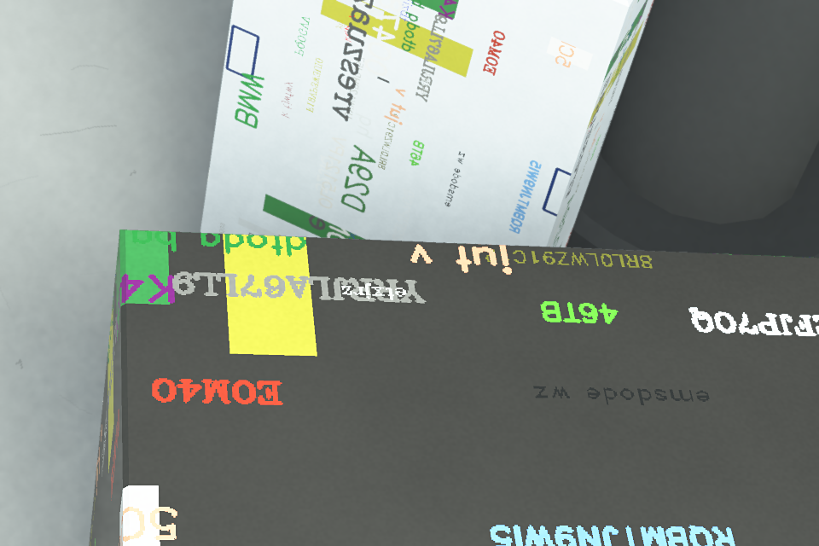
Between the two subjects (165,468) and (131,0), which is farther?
(131,0)

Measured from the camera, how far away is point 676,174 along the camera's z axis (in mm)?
550

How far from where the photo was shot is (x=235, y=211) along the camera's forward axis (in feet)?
1.612

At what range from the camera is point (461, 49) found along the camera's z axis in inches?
16.73

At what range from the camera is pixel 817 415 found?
292mm

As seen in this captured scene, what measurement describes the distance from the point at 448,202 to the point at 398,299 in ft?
0.547

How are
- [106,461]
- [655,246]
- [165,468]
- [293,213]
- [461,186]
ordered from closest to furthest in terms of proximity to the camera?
[165,468], [106,461], [461,186], [293,213], [655,246]

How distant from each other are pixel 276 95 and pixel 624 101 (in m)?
0.134

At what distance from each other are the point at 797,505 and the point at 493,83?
0.560 ft

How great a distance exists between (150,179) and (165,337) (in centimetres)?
30.6

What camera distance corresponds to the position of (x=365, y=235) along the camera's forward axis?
0.477 metres

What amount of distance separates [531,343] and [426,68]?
153 mm

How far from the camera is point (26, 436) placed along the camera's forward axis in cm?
51.0

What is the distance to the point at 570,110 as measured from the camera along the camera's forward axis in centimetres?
42.3

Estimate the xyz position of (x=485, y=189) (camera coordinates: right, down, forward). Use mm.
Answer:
(18, -20, 450)

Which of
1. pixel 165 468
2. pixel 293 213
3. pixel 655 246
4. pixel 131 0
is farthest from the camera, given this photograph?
pixel 131 0

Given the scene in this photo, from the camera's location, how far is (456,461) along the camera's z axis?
27.4 cm

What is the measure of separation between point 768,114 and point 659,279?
0.769ft

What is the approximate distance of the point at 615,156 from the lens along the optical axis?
56.4cm

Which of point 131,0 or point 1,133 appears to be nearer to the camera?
point 1,133

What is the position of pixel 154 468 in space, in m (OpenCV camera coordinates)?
(-0.035, 0.027, 0.264)

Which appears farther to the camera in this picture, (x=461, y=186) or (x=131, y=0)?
(x=131, y=0)

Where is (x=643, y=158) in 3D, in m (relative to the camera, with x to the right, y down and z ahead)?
(0.068, -0.033, 0.553)
